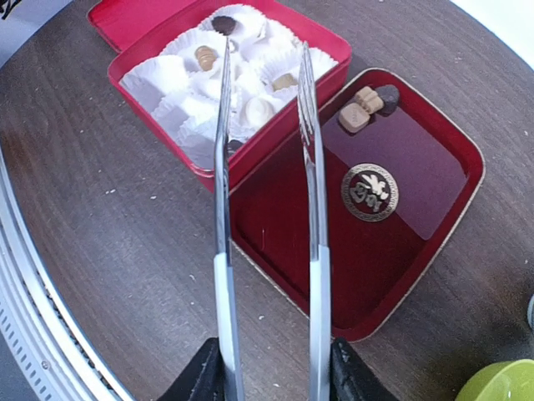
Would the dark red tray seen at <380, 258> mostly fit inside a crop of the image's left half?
No.
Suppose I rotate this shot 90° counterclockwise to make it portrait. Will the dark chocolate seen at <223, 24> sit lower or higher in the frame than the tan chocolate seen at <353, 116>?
Lower.
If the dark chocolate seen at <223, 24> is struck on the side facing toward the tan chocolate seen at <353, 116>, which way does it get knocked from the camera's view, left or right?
Left.
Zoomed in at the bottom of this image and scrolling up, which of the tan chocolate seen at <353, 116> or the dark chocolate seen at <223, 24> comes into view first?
The tan chocolate.
